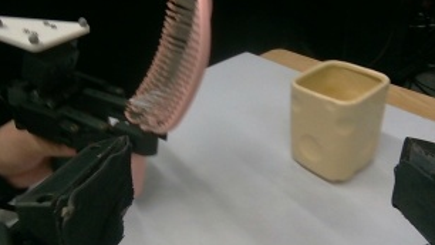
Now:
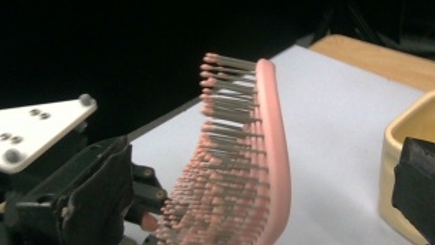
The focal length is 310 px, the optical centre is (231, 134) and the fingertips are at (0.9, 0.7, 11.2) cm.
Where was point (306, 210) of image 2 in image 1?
[239, 155]
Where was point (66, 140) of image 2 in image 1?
[65, 47]
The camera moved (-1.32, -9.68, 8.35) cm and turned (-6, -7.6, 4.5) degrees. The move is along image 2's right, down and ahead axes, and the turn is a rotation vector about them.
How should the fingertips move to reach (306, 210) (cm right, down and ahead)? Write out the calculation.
In image 1: (239, 155)
Lens distortion: small
With the camera's turn undone = (239, 155) rotated by (6, 7.6, -4.5) degrees = (281, 120)
Parallax in y = 120 − 210 = -90 px
Pixels from centre = 120 − 134 = -14 px
Depth = (focal length × move down − pixels from centre × move ahead) ÷ parallax = (310 × (-9.68) − (-14) × 8.35) ÷ (-90) = (-3000.8 − (-116.9)) ÷ (-90) = -2883.9 ÷ (-90) = 32.0 cm
Right of the camera = (x − centre x) × depth ÷ focal length = (306 − 231) × 32.0 ÷ 310 = 7.7 cm
Down from the camera = (y − centre y) × depth ÷ focal length = (210 − 134) × 32.0 ÷ 310 = 7.8 cm
From the fingertips = (right, down, depth) − fingertips = (7.7, 7.8, 32.0) − (0.9, 0.7, 11.2) = (6.8, 7.1, 20.8) cm
Between the fingers? no
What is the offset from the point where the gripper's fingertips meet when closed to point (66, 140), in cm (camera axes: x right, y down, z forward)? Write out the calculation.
In image 1: (65, 47)
Lens distortion: small
With the camera's turn undone = (65, 47) rotated by (6, 7.6, -4.5) degrees = (103, 29)
Parallax in y = 29 − 140 = -111 px
Pixels from centre = 29 − 134 = -105 px
Depth = (focal length × move down − pixels from centre × move ahead) ÷ parallax = (310 × (-9.68) − (-105) × 8.35) ÷ (-111) = (-3000.8 − (-876.75)) ÷ (-111) = -2124.05 ÷ (-111) = 19.1 cm
Right of the camera = (x − centre x) × depth ÷ focal length = (66 − 231) × 19.1 ÷ 310 = -10.2 cm
Down from the camera = (y − centre y) × depth ÷ focal length = (140 − 134) × 19.1 ÷ 310 = 0.4 cm
From the fingertips = (right, down, depth) − fingertips = (-10.2, 0.4, 19.1) − (0.9, 0.7, 11.2) = (-11.1, -0.3, 7.9) cm
Between the fingers? no
